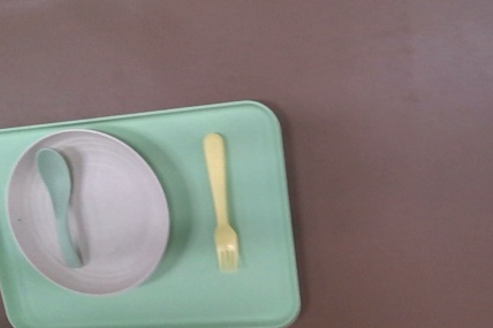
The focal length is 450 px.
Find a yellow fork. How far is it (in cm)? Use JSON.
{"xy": [219, 199], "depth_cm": 50.5}
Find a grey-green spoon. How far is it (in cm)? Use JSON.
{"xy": [59, 206], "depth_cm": 51.9}
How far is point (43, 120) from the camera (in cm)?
51.3
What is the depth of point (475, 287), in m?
0.50
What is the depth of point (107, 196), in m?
0.52
